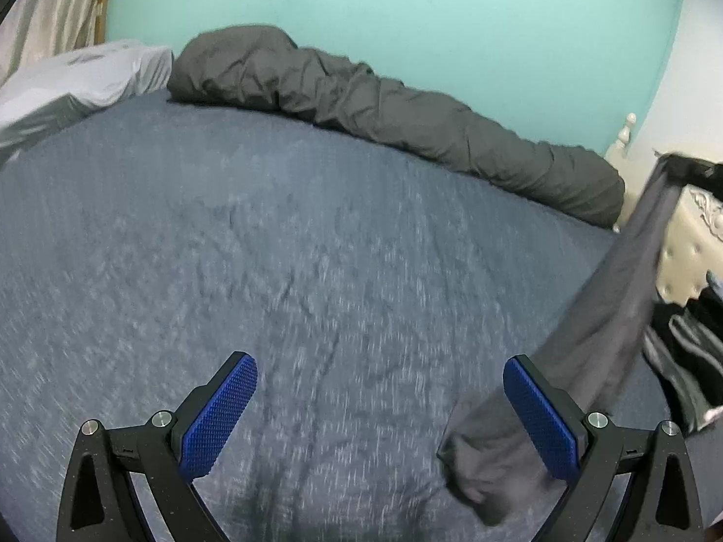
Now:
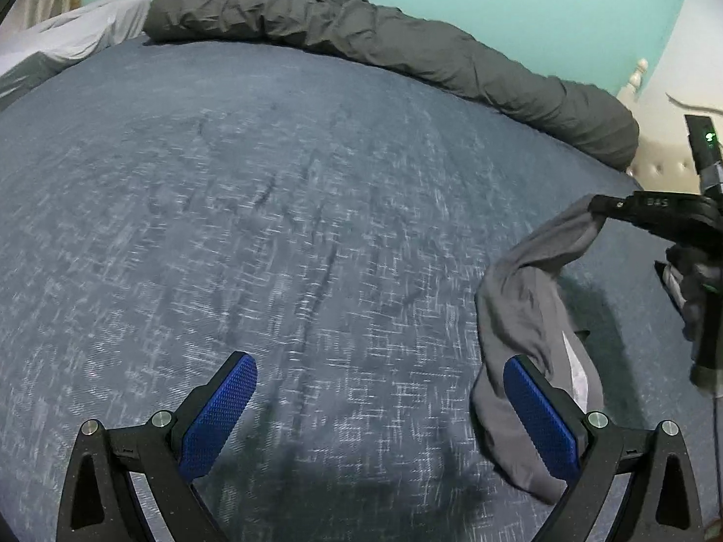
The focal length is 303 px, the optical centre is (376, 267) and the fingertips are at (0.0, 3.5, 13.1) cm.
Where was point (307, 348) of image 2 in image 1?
[317, 403]
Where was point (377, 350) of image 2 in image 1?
[364, 404]
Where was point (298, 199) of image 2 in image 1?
[311, 293]
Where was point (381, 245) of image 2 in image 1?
[371, 331]
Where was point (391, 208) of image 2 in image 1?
[380, 298]
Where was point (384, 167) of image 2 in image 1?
[377, 259]
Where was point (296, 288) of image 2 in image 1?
[311, 363]
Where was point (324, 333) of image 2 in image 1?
[329, 393]
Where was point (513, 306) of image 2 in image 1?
[475, 374]
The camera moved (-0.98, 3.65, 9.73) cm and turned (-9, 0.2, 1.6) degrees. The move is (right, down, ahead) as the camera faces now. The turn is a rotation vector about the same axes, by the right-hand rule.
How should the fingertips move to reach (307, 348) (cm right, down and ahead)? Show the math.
Match in image 1: (317, 403)
Lens distortion: too large to triangulate
Estimated depth: about 17.6 cm
Right of the camera: about -4.2 cm
Down from the camera: about 4.9 cm
Offset = (right, down, depth) - fingertips = (-4.2, 4.9, 17.6) - (0.0, 3.5, 13.1) = (-4.2, 1.4, 4.5) cm
Between the fingers? no
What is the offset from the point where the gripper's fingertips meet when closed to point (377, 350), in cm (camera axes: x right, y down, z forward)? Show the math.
Match in image 1: (364, 404)
Lens distortion: too large to triangulate
Estimated depth: about 18.9 cm
Right of the camera = (x - centre x) * depth / focal length = (377 - 376) * 18.9 / 303 = 0.1 cm
Down from the camera = (y - centre y) * depth / focal length = (350 - 267) * 18.9 / 303 = 5.2 cm
Offset = (right, down, depth) - fingertips = (0.1, 5.2, 18.9) - (0.0, 3.5, 13.1) = (0.1, 1.7, 5.8) cm
Between the fingers? no
